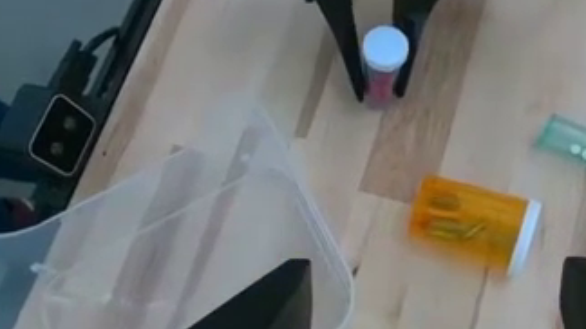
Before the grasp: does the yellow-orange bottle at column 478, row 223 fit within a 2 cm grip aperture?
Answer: No.
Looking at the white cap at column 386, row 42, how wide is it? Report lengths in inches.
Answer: 1.1 in.
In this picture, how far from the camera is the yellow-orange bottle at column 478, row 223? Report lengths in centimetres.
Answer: 33.3 cm.
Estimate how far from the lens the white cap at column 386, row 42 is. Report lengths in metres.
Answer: 0.341 m.
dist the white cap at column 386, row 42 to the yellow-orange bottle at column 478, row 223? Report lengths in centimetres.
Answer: 11.6 cm.
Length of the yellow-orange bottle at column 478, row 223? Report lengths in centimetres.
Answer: 7.0 cm.
